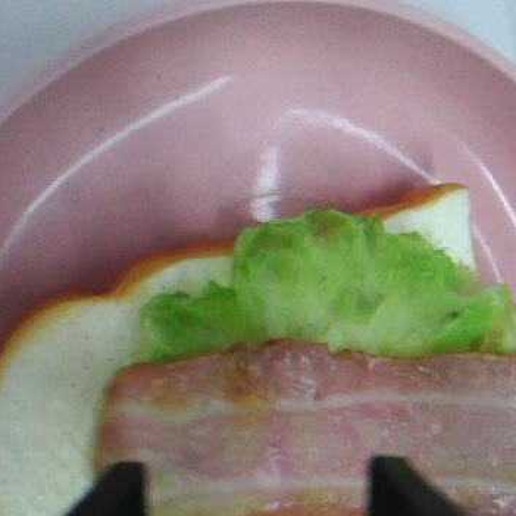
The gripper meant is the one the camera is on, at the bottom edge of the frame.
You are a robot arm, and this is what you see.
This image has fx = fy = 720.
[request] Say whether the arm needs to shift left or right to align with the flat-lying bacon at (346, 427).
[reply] The answer is right.
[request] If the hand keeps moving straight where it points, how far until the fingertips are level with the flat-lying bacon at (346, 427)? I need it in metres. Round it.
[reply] 0.05 m from the fingertips.
